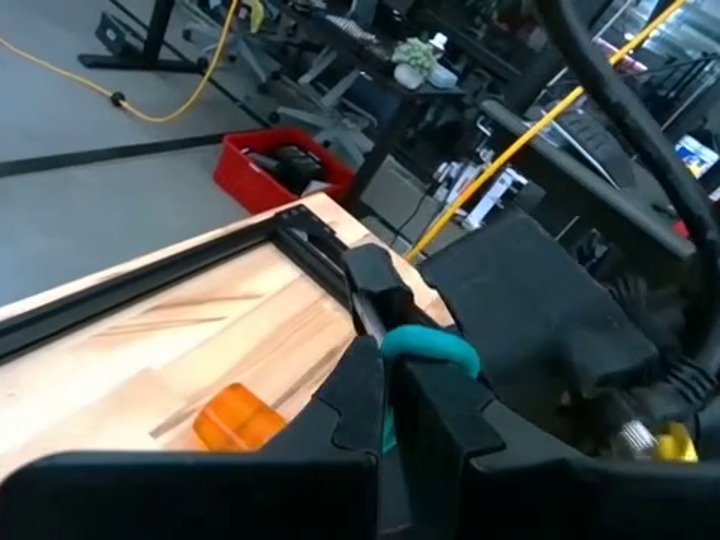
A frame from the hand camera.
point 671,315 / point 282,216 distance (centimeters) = 46.7
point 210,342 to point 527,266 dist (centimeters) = 34.0
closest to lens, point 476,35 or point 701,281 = point 701,281
